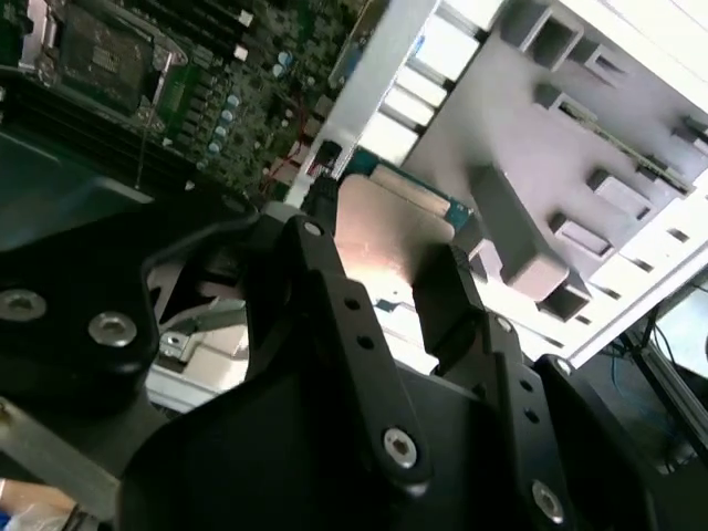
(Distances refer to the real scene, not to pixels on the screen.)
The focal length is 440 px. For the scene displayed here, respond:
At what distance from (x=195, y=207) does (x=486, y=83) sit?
0.295m

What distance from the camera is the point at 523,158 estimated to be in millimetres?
359

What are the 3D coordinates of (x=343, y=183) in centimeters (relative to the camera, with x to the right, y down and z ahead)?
(-0.3, -2.5, 13.7)

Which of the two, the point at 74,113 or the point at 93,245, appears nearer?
the point at 93,245

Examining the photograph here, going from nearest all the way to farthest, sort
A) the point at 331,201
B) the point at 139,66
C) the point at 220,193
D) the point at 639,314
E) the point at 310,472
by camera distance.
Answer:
the point at 310,472 < the point at 220,193 < the point at 331,201 < the point at 139,66 < the point at 639,314

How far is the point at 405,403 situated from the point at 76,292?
0.053 meters

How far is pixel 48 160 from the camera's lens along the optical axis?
0.342 m

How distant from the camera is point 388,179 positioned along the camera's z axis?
0.456 ft

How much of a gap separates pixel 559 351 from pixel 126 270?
50.3 centimetres

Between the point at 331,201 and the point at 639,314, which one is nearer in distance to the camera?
the point at 331,201

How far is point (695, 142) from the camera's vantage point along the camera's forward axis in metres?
0.322

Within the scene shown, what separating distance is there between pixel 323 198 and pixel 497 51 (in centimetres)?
25.6

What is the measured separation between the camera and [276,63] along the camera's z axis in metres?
0.310

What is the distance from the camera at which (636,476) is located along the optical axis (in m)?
0.083

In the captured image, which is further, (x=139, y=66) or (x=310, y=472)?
(x=139, y=66)

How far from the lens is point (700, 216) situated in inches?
15.32

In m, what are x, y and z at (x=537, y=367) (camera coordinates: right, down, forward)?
(0.047, 0.027, 0.111)

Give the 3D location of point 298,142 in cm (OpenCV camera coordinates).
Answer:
(-3.9, -8.7, 31.6)

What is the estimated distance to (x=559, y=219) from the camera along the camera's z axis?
384mm

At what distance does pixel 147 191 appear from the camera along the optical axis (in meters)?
0.369

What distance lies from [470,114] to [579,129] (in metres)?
0.088

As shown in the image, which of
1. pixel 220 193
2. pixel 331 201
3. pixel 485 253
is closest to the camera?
pixel 220 193

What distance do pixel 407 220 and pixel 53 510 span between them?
3.641 feet
